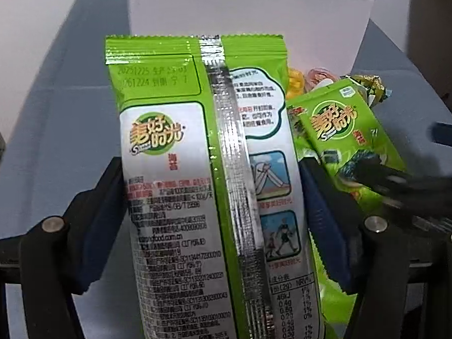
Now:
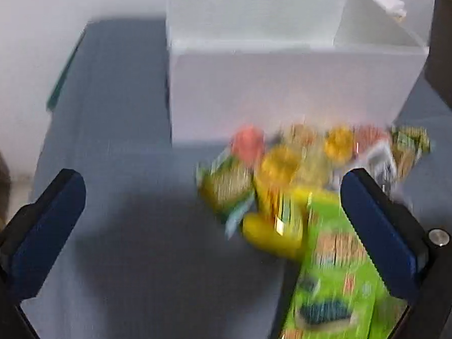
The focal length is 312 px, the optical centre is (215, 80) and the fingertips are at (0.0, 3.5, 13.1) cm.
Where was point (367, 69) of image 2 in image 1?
[316, 13]
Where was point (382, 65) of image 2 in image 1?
[330, 8]
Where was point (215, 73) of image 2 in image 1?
[167, 12]
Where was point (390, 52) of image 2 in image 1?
out of view
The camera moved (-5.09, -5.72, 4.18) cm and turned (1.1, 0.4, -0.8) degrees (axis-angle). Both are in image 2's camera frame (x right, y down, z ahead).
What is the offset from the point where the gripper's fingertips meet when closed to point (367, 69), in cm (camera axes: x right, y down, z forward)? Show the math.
Same point in image 1: (316, 13)
Lens distortion: too large to triangulate
Estimated depth ≈ 29.8 cm
Right of the camera ≈ 15.9 cm
Down from the camera ≈ -1.2 cm
Offset = (right, down, depth) − fingertips = (15.9, -1.2, 29.8) − (0.0, 3.5, 13.1) = (15.9, -4.7, 16.7) cm
If I closed now, would that point be between the fingertips? no
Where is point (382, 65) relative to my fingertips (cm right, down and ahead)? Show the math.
Same point in image 1: (330, 8)
Lens distortion: too large to triangulate
Estimated depth ≈ 29.7 cm
Right of the camera ≈ 17.7 cm
Down from the camera ≈ -1.6 cm
Offset = (right, down, depth) − fingertips = (17.7, -1.6, 29.7) − (0.0, 3.5, 13.1) = (17.7, -5.1, 16.6) cm
If I closed now, would that point be between the fingertips? no
